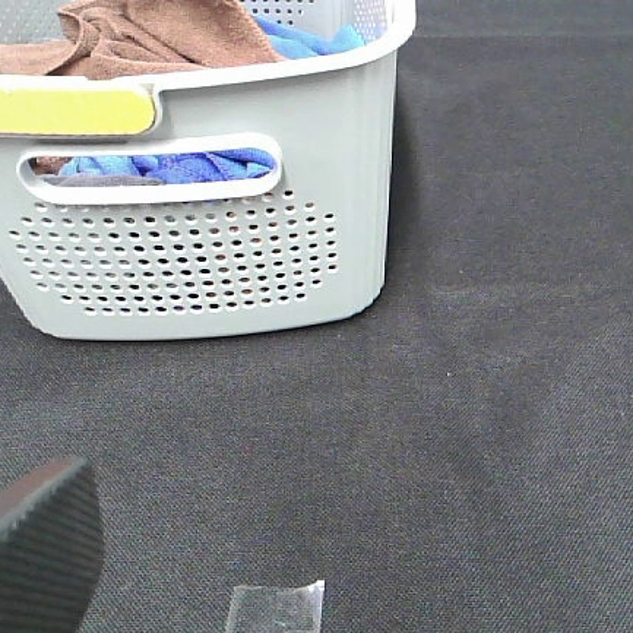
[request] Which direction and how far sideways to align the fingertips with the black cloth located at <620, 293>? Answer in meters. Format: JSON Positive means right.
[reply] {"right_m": 0.159}
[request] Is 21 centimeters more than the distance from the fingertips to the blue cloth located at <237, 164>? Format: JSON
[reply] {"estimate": false}
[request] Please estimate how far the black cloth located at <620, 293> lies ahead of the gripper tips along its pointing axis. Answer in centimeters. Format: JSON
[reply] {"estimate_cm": 34.8}
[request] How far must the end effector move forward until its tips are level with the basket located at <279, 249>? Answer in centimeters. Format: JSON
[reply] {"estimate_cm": 28.8}
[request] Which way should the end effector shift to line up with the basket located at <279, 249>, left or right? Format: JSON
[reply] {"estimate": "left"}
